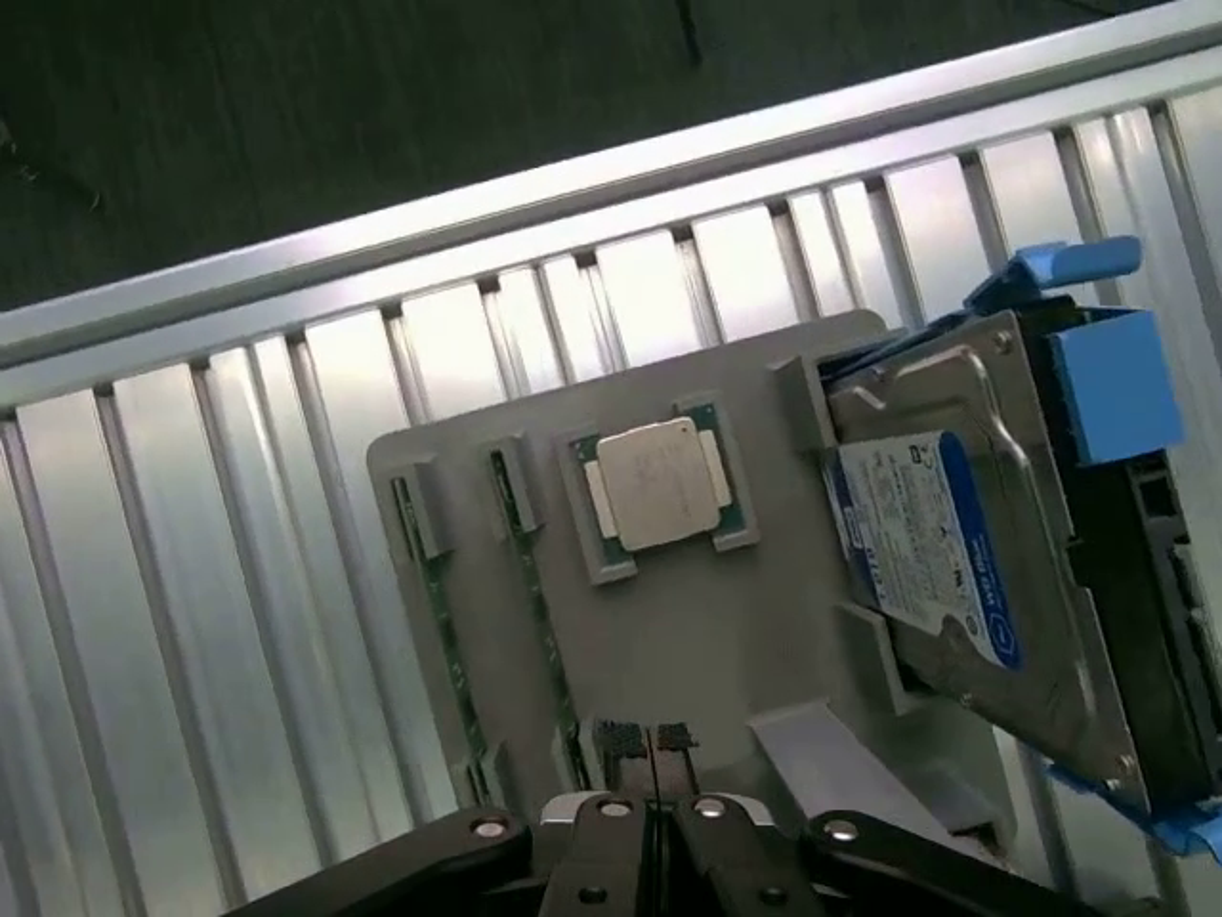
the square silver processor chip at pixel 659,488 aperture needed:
3.9 centimeters.
